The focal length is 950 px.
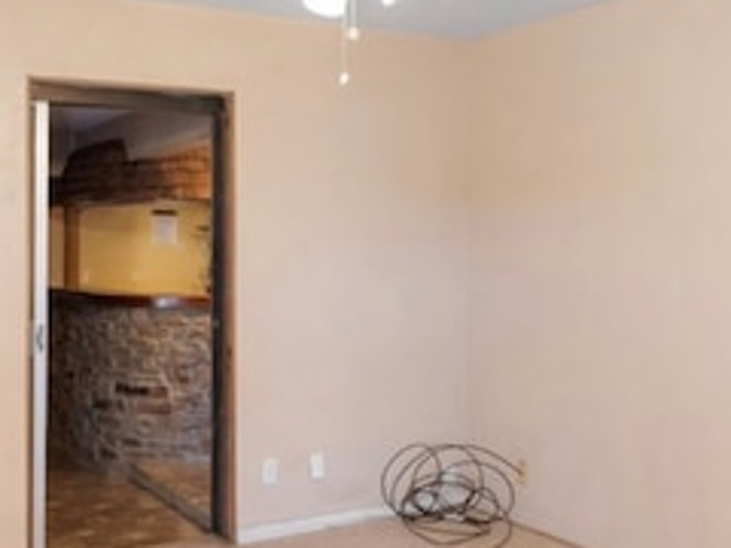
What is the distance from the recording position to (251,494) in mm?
4272

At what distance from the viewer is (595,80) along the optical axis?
414 cm

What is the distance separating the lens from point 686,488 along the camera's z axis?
12.3 feet

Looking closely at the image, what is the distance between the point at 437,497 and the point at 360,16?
2348 millimetres

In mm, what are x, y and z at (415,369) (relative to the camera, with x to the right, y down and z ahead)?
(244, 479, 4733)

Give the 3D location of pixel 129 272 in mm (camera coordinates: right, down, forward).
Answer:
(-1741, -7, 6942)

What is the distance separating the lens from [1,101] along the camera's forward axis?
3.69 metres

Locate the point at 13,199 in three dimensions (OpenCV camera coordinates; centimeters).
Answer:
(-139, -29, 372)

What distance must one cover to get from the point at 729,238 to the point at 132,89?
2467 millimetres

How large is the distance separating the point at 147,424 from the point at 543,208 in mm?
2866

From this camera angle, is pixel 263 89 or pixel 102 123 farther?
pixel 102 123

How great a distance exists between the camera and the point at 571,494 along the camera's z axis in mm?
4273

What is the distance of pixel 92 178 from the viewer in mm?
7062

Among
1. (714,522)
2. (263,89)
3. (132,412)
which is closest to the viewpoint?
(714,522)

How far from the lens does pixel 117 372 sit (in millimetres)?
5989

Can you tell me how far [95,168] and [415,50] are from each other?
3.28 metres

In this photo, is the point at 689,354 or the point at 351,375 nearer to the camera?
the point at 689,354

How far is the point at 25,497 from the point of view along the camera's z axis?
3779 millimetres

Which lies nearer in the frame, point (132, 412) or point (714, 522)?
point (714, 522)

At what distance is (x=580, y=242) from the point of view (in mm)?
4223

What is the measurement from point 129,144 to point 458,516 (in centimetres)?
363

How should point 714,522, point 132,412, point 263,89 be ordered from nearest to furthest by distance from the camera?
point 714,522
point 263,89
point 132,412

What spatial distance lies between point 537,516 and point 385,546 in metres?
0.76
